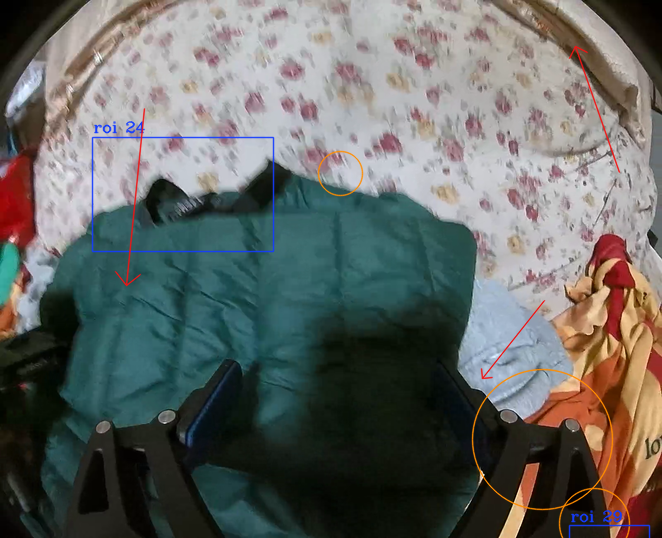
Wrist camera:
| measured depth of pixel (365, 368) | 12.3 cm |
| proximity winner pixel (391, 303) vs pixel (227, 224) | Pixel (391, 303) |
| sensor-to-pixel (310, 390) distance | 11.7 cm |
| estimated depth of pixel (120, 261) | 14.6 cm |
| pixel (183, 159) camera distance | 23.7 cm |
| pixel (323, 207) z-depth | 20.6 cm |
